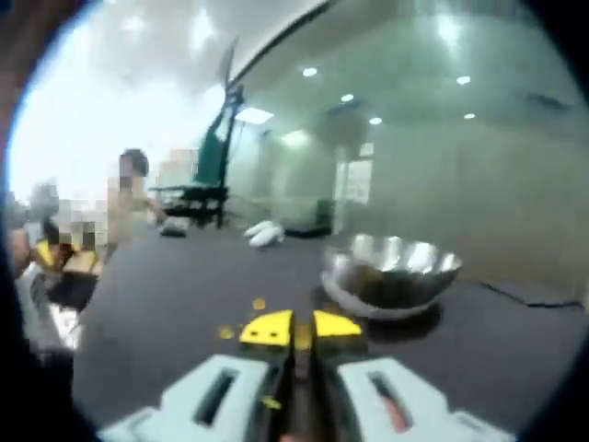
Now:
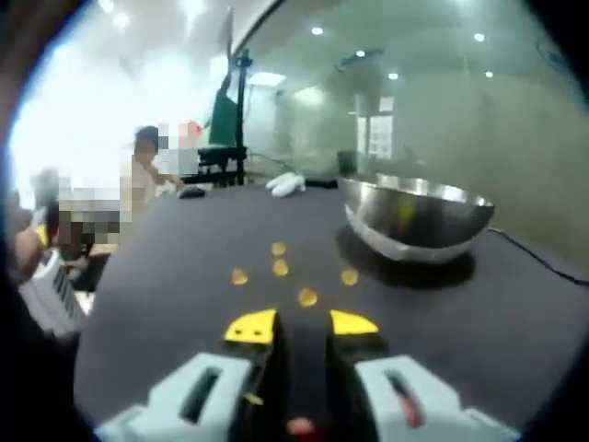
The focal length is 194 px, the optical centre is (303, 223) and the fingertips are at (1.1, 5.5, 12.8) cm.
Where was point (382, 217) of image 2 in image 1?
[354, 283]
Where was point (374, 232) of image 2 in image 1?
[346, 294]
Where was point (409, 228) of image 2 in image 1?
[377, 293]
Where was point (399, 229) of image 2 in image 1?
[369, 293]
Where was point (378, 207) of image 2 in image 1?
[351, 274]
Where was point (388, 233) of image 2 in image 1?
[359, 296]
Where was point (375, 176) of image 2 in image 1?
[350, 237]
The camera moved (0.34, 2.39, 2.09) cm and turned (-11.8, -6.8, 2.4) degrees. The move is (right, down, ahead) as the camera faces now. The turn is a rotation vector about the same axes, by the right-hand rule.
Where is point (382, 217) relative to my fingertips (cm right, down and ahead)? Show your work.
Match in image 1: (354, 283)
Lens distortion: too large to triangulate
Depth by eye ~ 15.3 cm
Right of the camera ~ 6.6 cm
Down from the camera ~ -0.5 cm
From the fingertips = (right, down, depth) - fingertips = (6.6, -0.5, 15.3) - (1.1, 5.5, 12.8) = (5.5, -6.0, 2.5) cm
Between the fingers? no
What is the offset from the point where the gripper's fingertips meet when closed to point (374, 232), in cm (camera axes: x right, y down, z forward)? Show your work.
Match in image 1: (346, 294)
Lens distortion: too large to triangulate
Depth by eye ~ 17.0 cm
Right of the camera ~ 6.5 cm
Down from the camera ~ 0.8 cm
From the fingertips = (right, down, depth) - fingertips = (6.5, 0.8, 17.0) - (1.1, 5.5, 12.8) = (5.4, -4.7, 4.2) cm
Between the fingers? no
